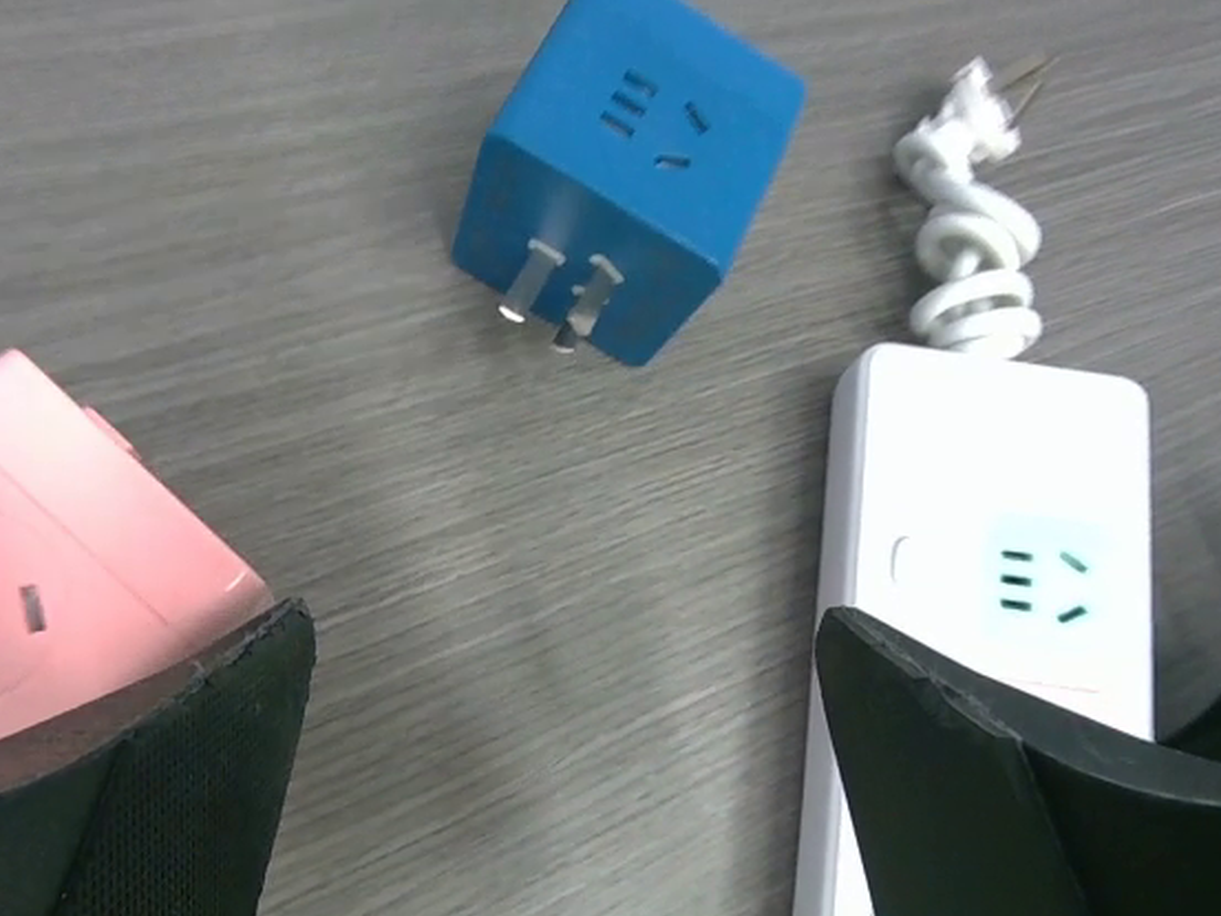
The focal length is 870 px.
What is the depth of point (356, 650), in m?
0.204
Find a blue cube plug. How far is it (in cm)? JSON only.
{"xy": [632, 151], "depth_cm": 18.6}
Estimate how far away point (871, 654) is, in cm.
12.5
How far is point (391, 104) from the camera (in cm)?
23.6
